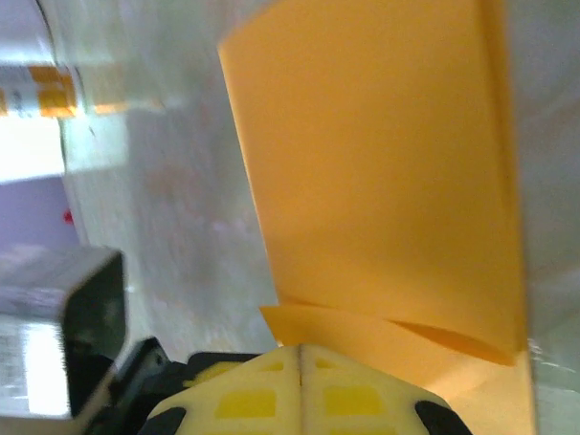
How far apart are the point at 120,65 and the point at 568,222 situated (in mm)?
275

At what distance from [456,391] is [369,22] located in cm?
10.6

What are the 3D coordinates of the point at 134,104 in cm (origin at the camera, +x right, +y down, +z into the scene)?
(-10.6, -7.7, 25.4)

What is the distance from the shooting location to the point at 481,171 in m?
0.085

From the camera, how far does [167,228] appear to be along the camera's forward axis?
26.1 cm

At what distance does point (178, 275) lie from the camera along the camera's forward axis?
0.270 metres

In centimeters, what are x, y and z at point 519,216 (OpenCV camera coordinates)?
(5.1, 0.0, 8.2)

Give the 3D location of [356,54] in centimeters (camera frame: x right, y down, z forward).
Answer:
(1.9, -4.6, 10.4)

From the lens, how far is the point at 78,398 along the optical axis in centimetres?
11.3

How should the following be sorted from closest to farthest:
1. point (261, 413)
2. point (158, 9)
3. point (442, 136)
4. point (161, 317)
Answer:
point (261, 413) → point (442, 136) → point (158, 9) → point (161, 317)

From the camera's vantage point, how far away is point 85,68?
1.080 ft

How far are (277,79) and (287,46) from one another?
12mm

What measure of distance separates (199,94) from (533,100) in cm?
14.5

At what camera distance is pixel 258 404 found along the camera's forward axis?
71mm

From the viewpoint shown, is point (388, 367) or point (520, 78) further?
point (388, 367)

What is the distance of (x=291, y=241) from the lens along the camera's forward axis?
151mm

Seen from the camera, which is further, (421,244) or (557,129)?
(421,244)

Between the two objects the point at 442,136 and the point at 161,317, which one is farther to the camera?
the point at 161,317

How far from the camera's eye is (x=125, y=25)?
23.2 cm

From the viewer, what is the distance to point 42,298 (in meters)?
0.101

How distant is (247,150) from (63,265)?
8.0cm

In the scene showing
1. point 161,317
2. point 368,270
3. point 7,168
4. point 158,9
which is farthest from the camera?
point 7,168

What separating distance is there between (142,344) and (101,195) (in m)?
0.271
